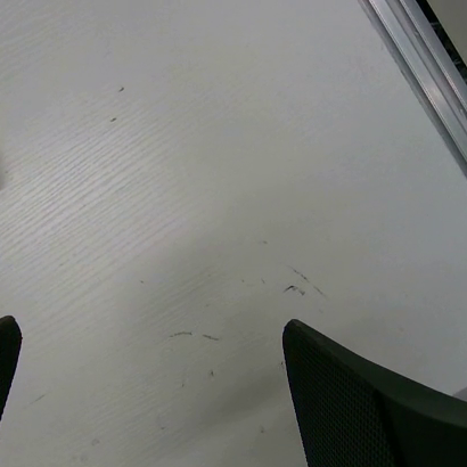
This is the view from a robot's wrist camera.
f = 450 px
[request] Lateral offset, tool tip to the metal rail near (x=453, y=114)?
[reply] right 20.5 centimeters
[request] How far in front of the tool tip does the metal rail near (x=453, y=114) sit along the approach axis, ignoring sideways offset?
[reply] 20.6 centimeters
